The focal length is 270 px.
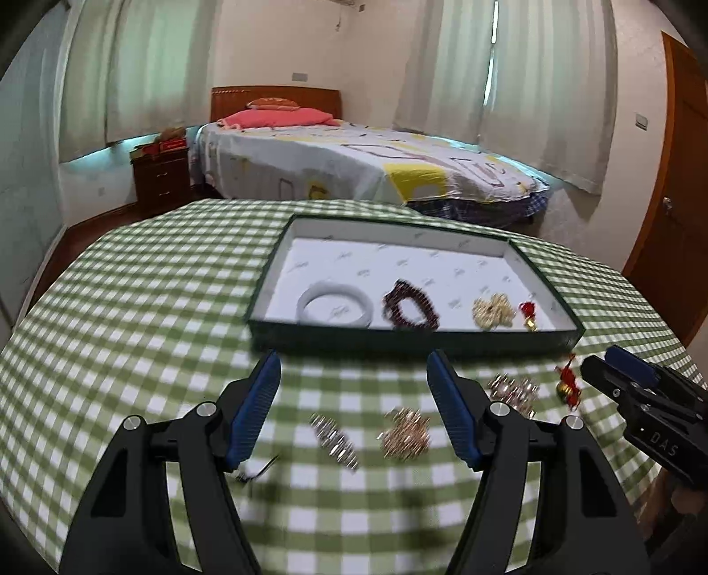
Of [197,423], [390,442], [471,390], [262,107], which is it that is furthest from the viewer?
[262,107]

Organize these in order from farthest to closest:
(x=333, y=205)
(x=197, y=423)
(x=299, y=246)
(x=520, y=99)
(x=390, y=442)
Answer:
1. (x=520, y=99)
2. (x=333, y=205)
3. (x=299, y=246)
4. (x=390, y=442)
5. (x=197, y=423)

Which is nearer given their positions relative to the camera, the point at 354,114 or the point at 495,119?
the point at 495,119

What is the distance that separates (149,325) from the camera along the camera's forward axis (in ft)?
0.68

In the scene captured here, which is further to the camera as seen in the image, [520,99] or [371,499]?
[520,99]

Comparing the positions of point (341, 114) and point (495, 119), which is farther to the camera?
point (341, 114)

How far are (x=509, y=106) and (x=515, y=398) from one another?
1.84 metres

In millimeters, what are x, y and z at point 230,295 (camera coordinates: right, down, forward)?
(-126, 9, 260)

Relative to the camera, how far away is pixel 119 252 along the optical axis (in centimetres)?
30.6

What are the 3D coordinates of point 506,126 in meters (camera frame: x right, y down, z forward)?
(0.969, -1.022, 1.329)

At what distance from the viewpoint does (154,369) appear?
0.17m

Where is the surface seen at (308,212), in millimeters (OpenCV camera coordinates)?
(-76, -126, 446)

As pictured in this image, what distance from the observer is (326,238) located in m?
0.37

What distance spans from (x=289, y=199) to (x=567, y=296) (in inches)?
31.09

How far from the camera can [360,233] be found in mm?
370

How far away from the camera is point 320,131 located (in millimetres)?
1366

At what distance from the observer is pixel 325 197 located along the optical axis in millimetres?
697

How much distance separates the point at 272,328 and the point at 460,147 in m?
1.93

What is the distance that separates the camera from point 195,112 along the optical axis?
1.58 meters

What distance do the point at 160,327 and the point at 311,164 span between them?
24.54 inches

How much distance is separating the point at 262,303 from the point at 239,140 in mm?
1223

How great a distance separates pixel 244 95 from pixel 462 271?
2455mm

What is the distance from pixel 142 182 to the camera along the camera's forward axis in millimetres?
1401
